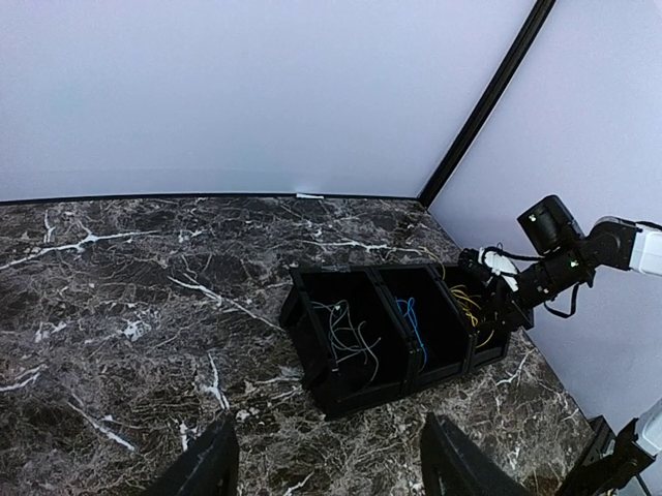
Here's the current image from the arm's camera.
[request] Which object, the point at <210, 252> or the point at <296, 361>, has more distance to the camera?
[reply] Out of the point at <210, 252> and the point at <296, 361>, the one further from the camera is the point at <210, 252>.
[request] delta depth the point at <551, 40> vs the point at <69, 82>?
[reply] The extra depth of the point at <551, 40> over the point at <69, 82> is 0.238 m.
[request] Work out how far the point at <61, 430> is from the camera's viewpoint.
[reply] The photo places the point at <61, 430> at a depth of 0.251 m.
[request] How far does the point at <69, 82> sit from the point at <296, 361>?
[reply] As the crow flies, the point at <296, 361> to the point at <69, 82> is 0.488 m.
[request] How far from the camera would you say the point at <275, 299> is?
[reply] The z-distance from the camera to the point at <275, 299> is 0.486 m.
